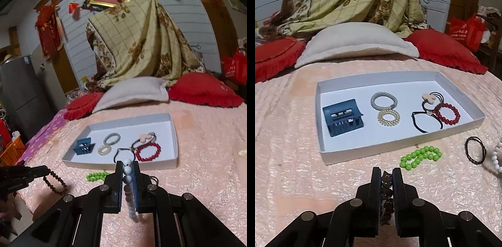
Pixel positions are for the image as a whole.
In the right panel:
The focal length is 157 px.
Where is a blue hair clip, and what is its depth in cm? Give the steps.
Pixel: (343, 118)
Edges: (325, 122), (360, 112)
Apparent span = √((360 − 325)² + (122 − 112)²) = 36 px
Actual span ≈ 6.3 cm
Depth = focal length × actual span / apparent span = 157 × 6.3 / 36 = 27.5 cm
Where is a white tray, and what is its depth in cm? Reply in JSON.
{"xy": [326, 154], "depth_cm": 20.2}
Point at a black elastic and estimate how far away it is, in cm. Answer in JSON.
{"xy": [475, 149], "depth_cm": 26.6}
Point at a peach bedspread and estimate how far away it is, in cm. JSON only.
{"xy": [285, 172], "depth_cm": 20.3}
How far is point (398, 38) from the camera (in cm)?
48.0
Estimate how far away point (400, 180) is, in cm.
10.0
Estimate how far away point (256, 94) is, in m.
0.334
